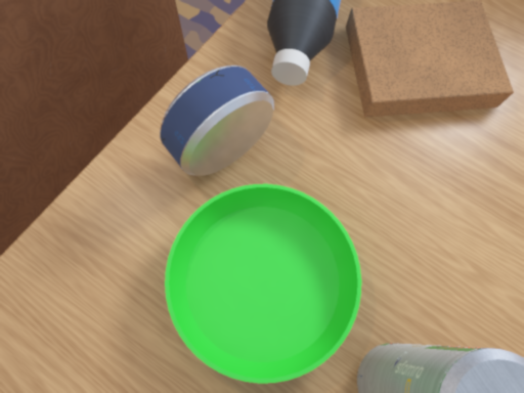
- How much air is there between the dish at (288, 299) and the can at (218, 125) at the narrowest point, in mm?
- roughly 23 millimetres
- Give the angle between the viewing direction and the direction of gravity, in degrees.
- roughly 19°
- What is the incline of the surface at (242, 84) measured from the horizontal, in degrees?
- roughly 28°
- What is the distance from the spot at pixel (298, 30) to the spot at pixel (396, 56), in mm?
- roughly 91 millimetres
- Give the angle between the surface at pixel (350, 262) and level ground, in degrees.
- roughly 74°
